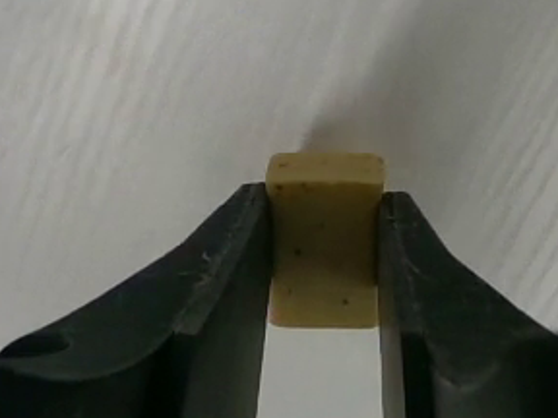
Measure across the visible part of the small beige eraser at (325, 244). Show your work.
Physical size ≈ 3.3 cm
Edge pixels: (325, 153), (325, 328)
Size in pixels = 328 - 153 = 175 px
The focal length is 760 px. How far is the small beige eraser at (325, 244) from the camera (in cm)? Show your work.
Depth = focal length · physical size / size in pixels = 760 · 3.3 / 175 = 14.3 cm
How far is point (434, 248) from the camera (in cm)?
10.8
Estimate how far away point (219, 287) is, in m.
0.094
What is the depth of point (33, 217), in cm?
18.0
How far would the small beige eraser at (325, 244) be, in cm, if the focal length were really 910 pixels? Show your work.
Depth = focal length · physical size / size in pixels = 910 · 3.3 / 175 = 17.2 cm
